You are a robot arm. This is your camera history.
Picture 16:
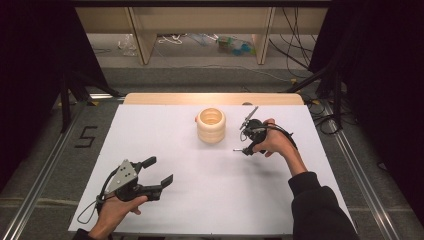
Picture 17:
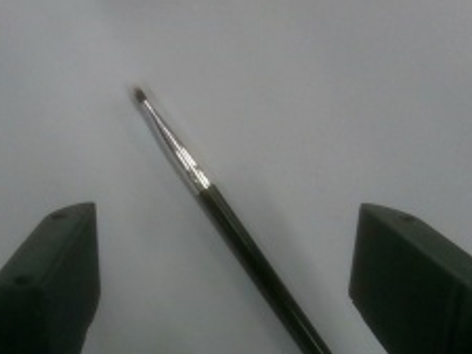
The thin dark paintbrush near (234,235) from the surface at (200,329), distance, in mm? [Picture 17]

30mm

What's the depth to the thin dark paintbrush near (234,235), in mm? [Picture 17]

134mm

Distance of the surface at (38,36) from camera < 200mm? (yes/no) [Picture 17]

yes

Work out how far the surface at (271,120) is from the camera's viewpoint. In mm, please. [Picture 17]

140mm

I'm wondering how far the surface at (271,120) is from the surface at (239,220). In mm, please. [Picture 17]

32mm

